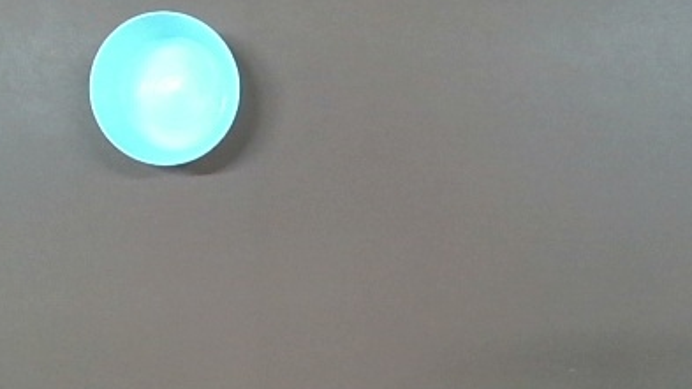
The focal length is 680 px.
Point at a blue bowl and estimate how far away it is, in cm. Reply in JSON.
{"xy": [162, 74], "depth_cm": 56.9}
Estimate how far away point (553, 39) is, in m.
0.557
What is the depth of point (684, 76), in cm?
55.5
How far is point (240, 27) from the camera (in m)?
0.567
